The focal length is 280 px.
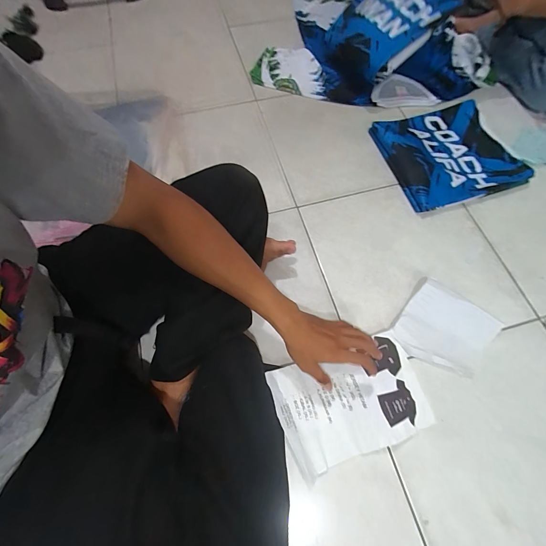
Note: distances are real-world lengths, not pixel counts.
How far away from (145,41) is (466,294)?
1.264 metres

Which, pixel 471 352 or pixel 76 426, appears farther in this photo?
pixel 471 352

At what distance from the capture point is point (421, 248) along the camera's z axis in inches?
25.58

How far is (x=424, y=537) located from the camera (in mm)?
443

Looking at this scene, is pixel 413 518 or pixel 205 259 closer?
pixel 205 259

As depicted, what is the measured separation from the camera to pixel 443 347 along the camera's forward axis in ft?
1.808

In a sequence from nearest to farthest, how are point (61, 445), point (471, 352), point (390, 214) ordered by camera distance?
point (61, 445) < point (471, 352) < point (390, 214)

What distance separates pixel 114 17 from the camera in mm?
1035

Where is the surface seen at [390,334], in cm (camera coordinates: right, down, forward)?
(23.2, 12.2, 56.1)

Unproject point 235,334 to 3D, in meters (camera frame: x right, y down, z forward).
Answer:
(-0.066, 0.107, 0.493)

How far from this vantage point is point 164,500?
31.2 cm

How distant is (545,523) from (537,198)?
26.03 inches

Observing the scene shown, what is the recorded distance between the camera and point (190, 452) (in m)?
0.355

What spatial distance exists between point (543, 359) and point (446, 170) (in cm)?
45.8

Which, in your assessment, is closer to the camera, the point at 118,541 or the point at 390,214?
the point at 118,541

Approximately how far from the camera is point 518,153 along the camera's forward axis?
2.417 ft

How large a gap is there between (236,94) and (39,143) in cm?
82.5

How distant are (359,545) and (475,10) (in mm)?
1433

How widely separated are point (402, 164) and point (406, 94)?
0.304 m

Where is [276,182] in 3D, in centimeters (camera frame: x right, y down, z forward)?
(0.8, -23.1, 72.5)

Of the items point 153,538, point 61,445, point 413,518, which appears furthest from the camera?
point 413,518

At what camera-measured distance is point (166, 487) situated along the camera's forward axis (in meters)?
0.321

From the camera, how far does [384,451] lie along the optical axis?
486 mm
